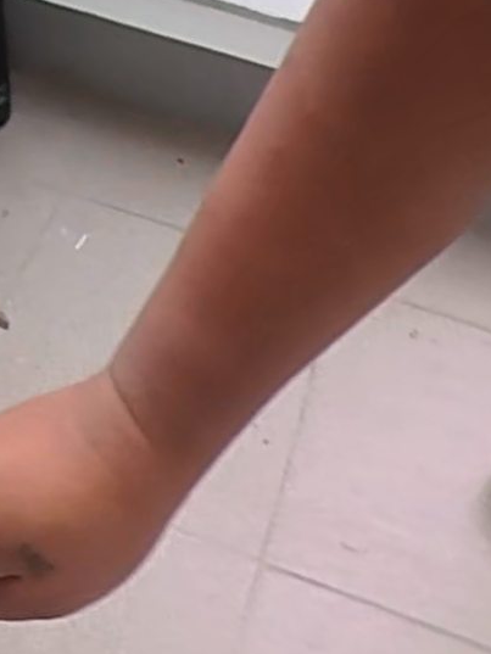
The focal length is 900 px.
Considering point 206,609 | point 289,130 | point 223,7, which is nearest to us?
point 289,130

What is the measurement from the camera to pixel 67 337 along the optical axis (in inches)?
33.34

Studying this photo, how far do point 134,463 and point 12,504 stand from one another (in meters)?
0.044

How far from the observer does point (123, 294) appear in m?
0.882

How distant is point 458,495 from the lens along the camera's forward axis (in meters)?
0.835

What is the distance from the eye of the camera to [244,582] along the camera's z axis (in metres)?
0.763

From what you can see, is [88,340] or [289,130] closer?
[289,130]

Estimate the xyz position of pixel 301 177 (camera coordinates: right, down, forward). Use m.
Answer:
(0.018, -0.050, 0.300)

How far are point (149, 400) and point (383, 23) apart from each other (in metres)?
0.149

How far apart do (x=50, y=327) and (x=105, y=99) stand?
29.4cm

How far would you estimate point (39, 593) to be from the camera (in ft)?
1.066

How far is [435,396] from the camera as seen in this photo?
88.1 centimetres

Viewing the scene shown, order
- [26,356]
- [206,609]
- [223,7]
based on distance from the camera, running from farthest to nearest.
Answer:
[223,7] → [26,356] → [206,609]

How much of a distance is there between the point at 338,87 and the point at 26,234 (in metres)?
0.664

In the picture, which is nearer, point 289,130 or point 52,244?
point 289,130

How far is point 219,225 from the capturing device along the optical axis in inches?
12.44

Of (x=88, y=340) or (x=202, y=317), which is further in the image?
(x=88, y=340)

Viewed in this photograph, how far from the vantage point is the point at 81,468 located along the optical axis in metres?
0.319

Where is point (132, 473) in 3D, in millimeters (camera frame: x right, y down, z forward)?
(-40, 51, 323)

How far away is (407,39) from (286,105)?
1.83 inches

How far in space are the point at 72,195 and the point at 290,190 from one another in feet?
2.206

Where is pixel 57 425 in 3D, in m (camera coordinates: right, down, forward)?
(-0.069, 0.036, 0.331)

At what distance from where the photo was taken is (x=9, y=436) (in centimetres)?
33.3
